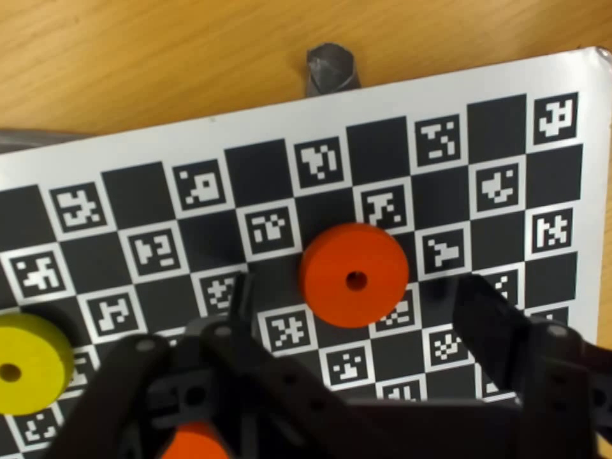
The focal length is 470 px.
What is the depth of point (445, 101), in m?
0.15
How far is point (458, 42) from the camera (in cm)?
16.5
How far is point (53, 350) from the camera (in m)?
0.16
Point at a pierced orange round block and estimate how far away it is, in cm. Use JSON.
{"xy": [333, 268], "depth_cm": 15.5}
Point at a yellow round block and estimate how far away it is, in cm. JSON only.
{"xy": [19, 344], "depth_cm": 15.5}
